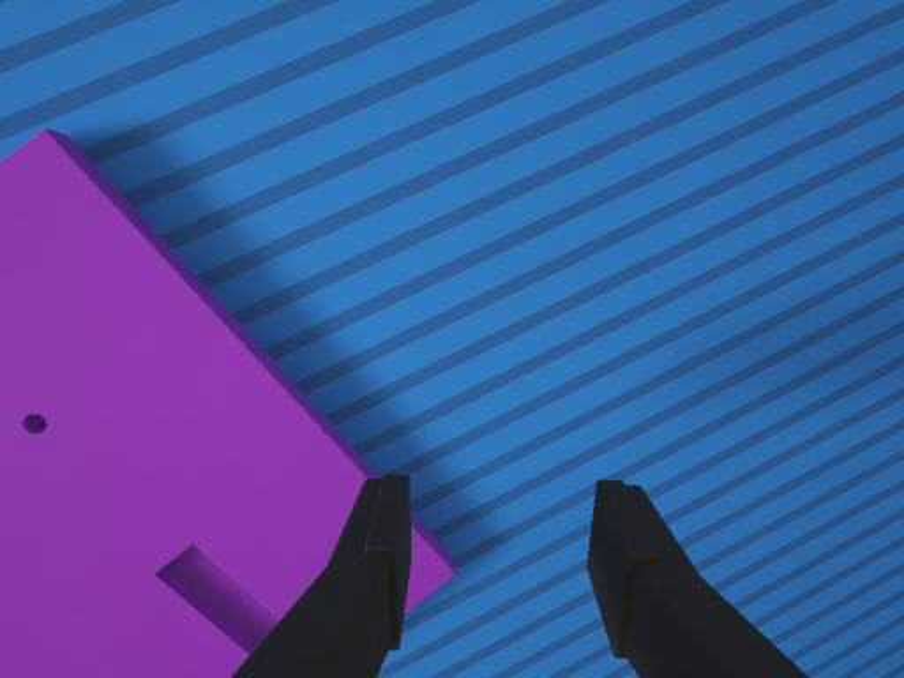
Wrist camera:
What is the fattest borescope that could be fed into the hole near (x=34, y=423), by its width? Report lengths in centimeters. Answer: 0.6 centimetres
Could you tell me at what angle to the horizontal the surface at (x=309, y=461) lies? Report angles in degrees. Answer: 0 deg
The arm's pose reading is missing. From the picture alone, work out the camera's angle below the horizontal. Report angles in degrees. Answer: 74 deg
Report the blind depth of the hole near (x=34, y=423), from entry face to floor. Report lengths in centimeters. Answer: 0.4 centimetres
